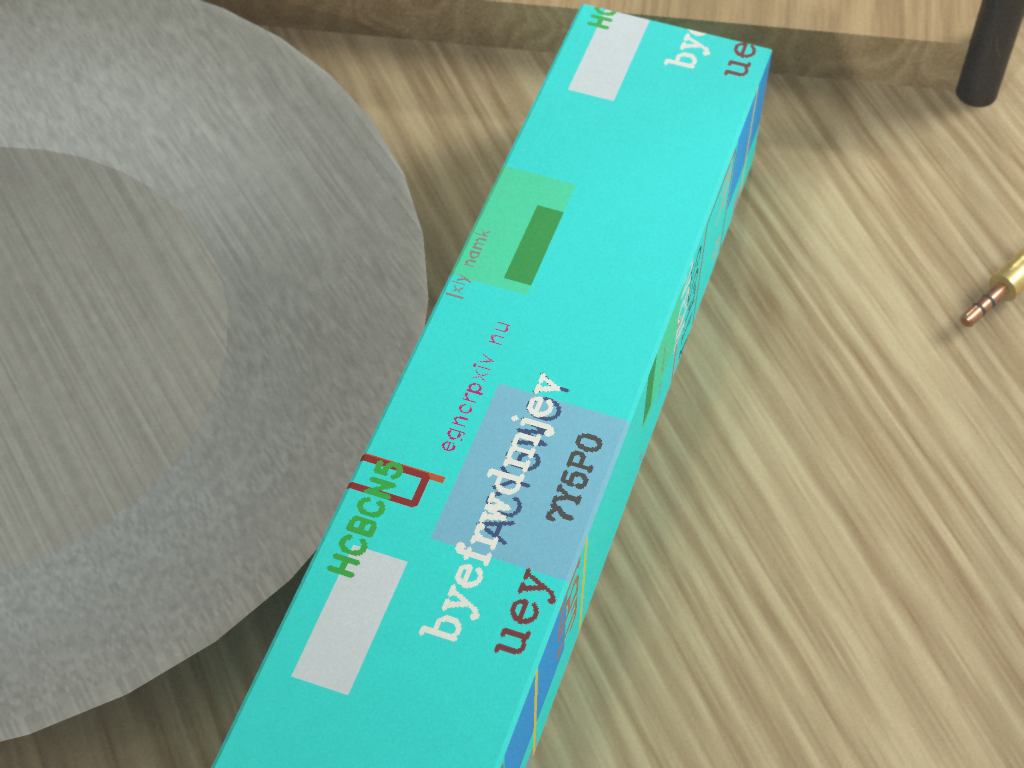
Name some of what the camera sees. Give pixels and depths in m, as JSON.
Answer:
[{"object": "plug", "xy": [1000, 289], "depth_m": 0.377}]

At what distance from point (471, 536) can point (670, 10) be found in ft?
0.561

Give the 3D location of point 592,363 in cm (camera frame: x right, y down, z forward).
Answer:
(1.6, -0.4, 32.5)

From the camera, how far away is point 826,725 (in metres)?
0.322

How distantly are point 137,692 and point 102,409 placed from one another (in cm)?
6.6

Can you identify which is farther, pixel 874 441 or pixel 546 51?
pixel 546 51

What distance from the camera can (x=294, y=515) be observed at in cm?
32.8

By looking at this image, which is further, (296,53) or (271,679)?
(296,53)

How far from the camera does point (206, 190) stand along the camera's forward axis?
392 mm

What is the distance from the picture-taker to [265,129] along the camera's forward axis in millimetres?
393

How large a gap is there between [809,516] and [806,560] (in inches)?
0.42

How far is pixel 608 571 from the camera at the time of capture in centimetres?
34.1

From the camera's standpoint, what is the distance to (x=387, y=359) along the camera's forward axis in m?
0.349

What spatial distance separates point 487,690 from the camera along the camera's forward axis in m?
0.285

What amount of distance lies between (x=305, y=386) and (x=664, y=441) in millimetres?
77

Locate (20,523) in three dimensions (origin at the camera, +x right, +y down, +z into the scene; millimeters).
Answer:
(-100, 29, 343)

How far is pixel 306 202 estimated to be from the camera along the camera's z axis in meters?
0.381

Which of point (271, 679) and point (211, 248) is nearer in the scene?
point (271, 679)
